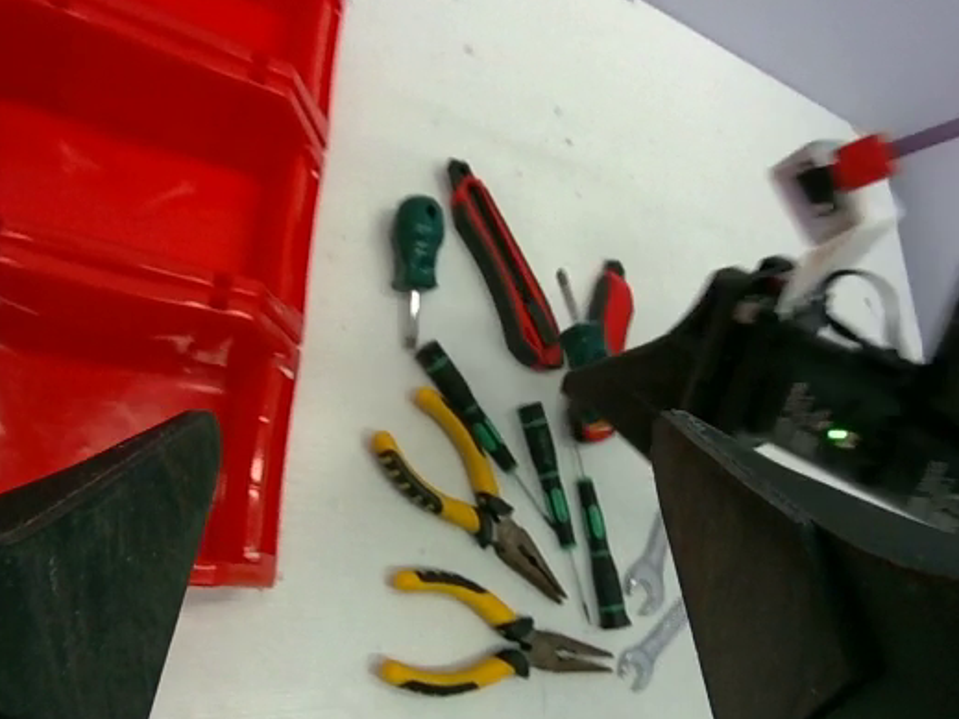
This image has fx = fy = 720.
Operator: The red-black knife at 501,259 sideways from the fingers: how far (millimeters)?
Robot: 33 millimeters to the right.
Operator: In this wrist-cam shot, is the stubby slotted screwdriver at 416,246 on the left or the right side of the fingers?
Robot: Left.
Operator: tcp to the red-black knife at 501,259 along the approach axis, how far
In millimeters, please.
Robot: About 269 millimeters.
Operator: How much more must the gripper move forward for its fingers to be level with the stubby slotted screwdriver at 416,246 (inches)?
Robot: About 9.6 inches.
